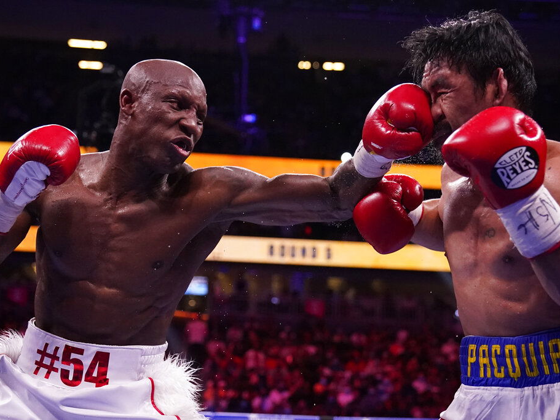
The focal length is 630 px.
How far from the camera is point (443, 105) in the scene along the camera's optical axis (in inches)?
77.7

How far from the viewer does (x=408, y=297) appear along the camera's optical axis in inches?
410

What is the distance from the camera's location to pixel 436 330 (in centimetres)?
1040

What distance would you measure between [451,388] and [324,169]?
151 inches

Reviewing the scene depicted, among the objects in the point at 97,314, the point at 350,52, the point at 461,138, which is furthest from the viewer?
the point at 350,52

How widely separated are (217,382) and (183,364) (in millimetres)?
7214

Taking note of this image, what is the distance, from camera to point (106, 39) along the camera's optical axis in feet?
31.1

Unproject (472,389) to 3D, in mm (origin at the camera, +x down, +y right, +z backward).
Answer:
(496, 531, -1732)

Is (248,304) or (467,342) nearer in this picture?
(467,342)

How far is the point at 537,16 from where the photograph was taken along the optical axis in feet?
27.3

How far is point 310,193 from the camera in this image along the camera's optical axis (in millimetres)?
2262

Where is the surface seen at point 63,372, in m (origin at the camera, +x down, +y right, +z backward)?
(0.53, -0.70, -2.07)

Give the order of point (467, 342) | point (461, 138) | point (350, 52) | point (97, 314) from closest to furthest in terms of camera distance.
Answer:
point (461, 138) < point (467, 342) < point (97, 314) < point (350, 52)

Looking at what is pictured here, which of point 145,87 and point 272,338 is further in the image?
point 272,338

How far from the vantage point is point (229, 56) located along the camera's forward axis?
9.60 meters

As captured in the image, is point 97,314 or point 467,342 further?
point 97,314

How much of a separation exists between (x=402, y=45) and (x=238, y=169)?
0.77 m

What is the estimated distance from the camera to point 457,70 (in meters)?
1.96

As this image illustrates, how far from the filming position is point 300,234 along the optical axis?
8918mm

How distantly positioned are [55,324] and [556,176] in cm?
169

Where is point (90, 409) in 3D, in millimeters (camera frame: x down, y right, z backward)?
(624, -595, -1990)

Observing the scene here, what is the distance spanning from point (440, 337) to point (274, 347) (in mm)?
2768

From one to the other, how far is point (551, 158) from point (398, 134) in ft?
1.51
